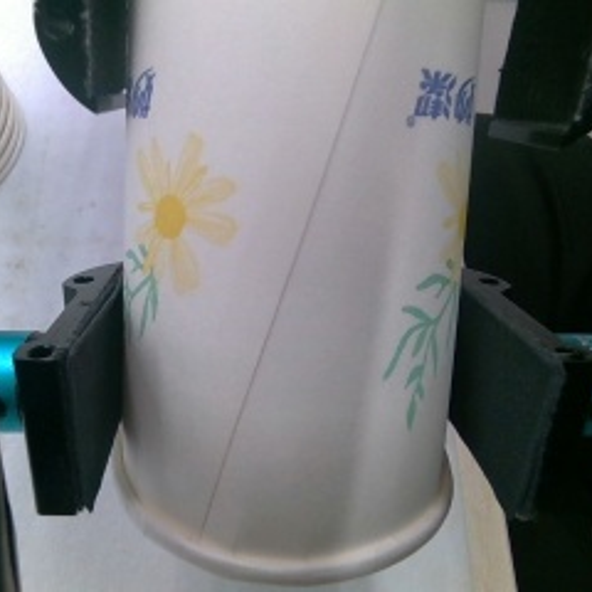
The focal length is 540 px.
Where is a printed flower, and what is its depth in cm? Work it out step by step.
Pixel: (186, 193)
Endpoints: (186, 141), (186, 292)
Apparent size = 292 - 141 = 151 px
True size ≈ 1.8 cm
Distance = focal length · true size / apparent size = 540 · 1.8 / 151 = 6.4 cm
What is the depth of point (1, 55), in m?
0.23
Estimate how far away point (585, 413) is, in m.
0.07
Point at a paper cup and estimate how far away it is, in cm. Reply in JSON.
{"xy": [299, 134], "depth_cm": 6.1}
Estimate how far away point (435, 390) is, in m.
0.07
